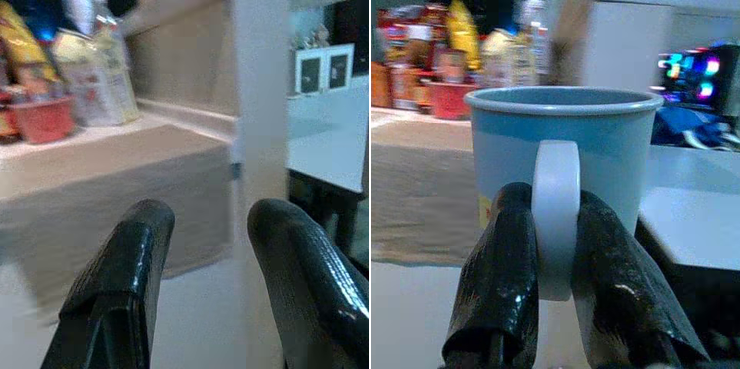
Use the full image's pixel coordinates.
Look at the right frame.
Operator: Jaw opening for the handle at (x=555, y=215)? Answer in a sentence.
Robot: I'd put it at 1.0 centimeters.
Operator: How long is the handle at (x=555, y=215) please? Tell me briefly.
Robot: 4.6 centimeters, roughly.
Operator: Judging from the image, how far is the mug at (x=566, y=153) from the handle at (x=555, y=215)? Tell me briefly.
Robot: Close to 2.2 centimeters.
